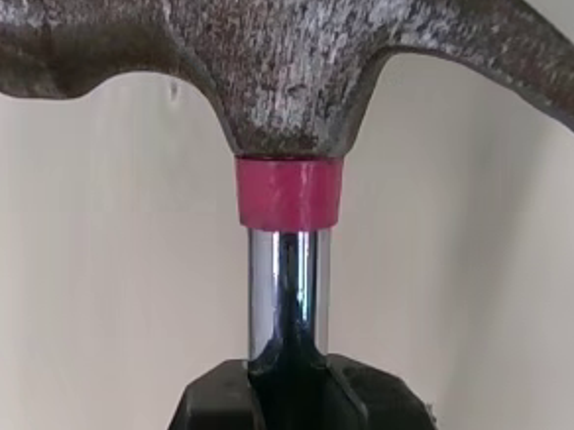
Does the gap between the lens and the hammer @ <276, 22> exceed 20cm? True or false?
False

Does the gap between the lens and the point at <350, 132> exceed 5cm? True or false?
True

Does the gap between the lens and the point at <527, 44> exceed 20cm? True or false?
False

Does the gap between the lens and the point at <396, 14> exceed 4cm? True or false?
True

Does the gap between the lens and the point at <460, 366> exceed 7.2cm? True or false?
True

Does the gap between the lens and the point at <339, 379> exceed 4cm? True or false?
True

